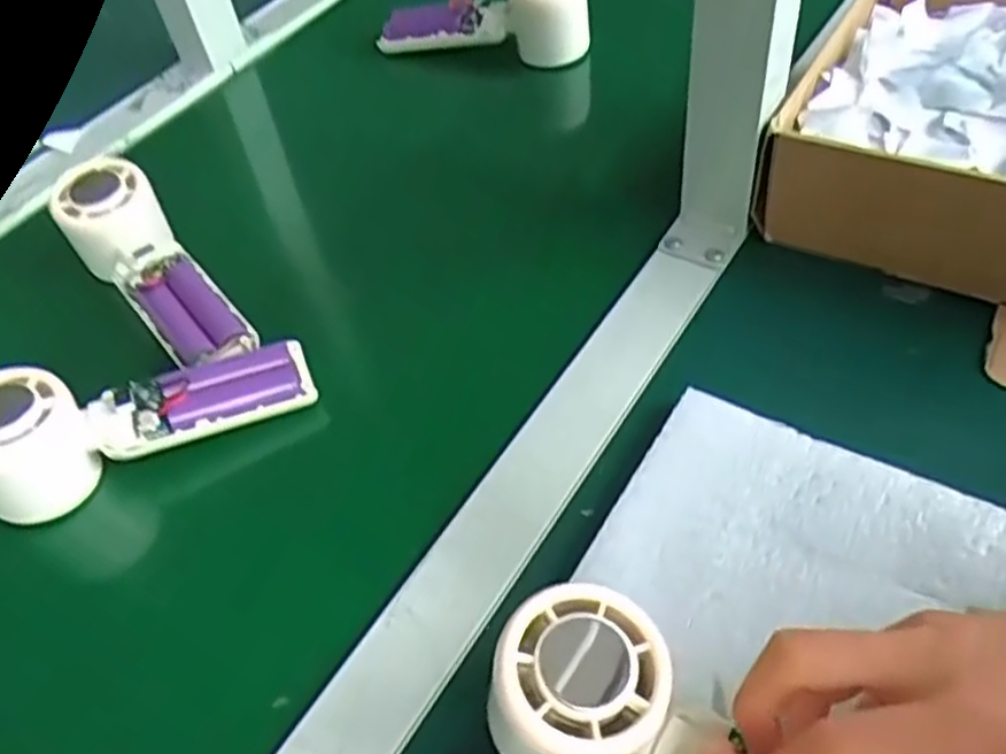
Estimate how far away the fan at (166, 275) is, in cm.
48.8
